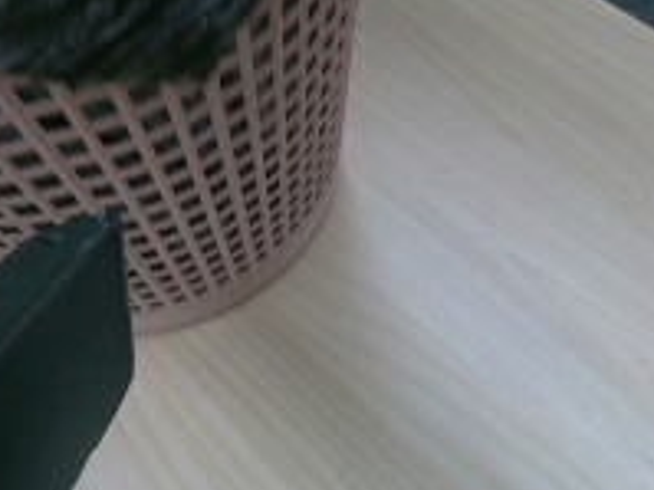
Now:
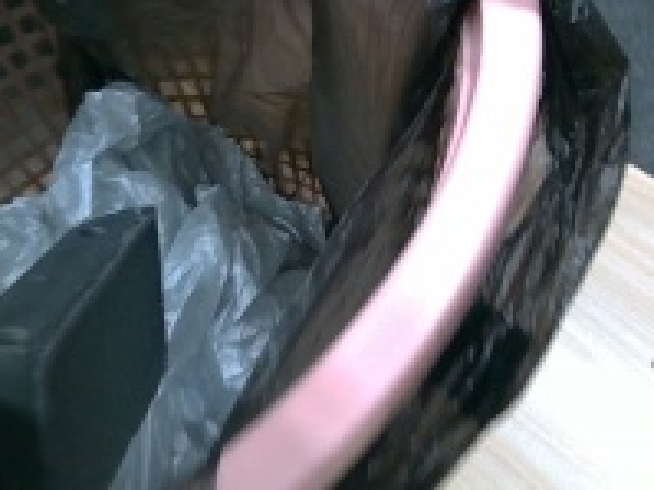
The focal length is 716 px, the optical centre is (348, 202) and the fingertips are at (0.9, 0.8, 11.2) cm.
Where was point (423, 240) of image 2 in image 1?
out of view
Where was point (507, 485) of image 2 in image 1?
[429, 241]
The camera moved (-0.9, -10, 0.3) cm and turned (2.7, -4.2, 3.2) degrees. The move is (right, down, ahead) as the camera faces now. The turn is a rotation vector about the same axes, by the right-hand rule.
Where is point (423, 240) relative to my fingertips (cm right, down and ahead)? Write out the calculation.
Match in image 1: out of view, so can't triangulate
Estimated depth ≈ 12.1 cm
Right of the camera = (x - centre x) × depth / focal length = (423 - 348) × 12.1 / 716 = 1.3 cm
Down from the camera = (y - centre y) × depth / focal length = (240 - 202) × 12.1 / 716 = 0.6 cm
From the fingertips = (right, down, depth) - fingertips = (1.3, 0.6, 12.1) - (0.9, 0.8, 11.2) = (0.4, -0.2, 0.9) cm
Between the fingers? maybe
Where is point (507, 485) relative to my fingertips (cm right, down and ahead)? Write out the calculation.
Match in image 1: (429, 241)
Lens distortion: small
With the camera's turn undone = (429, 241) rotated by (-2.7, 4.2, -3.2) degrees = (486, 269)
Shift in y = 269 - 485 = -216 px
Pixels from centre = 269 - 202 = 67 px
Depth = (focal length × move down - pixels from centre × move ahead) / shift = (716 × (-10) - 67 × 0.3) / (-216) = (-7160 - 20.1) / (-216) = -7180.1 / (-216) = 33.2 cm
Right of the camera = (x - centre x) × depth / focal length = (507 - 348) × 33.2 / 716 = 7.4 cm
Down from the camera = (y - centre y) × depth / focal length = (485 - 202) × 33.2 / 716 = 13.1 cm
From the fingertips = (right, down, depth) - fingertips = (7.4, 13.1, 33.2) - (0.9, 0.8, 11.2) = (6.5, 12.3, 22.0) cm
Between the fingers? no
